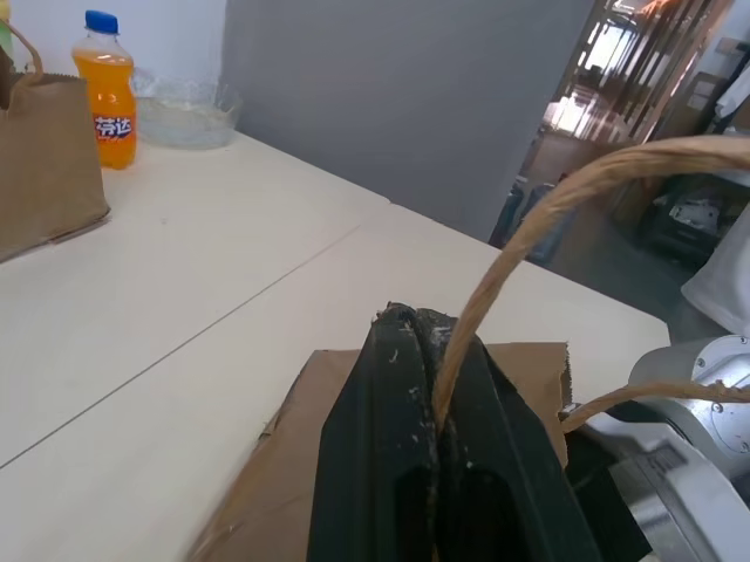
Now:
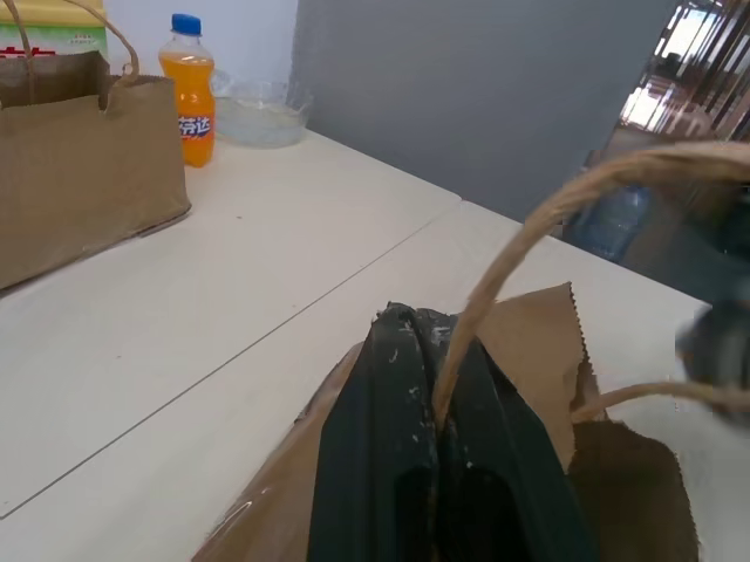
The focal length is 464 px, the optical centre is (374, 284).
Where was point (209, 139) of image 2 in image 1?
[130, 141]
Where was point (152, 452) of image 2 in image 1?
[61, 465]
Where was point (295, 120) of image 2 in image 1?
[224, 121]
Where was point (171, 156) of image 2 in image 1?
[86, 158]
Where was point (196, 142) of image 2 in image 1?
[116, 143]
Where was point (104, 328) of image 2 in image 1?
[10, 339]
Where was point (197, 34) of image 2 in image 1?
[114, 32]
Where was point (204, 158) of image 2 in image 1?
[125, 160]
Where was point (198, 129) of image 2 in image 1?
[118, 130]
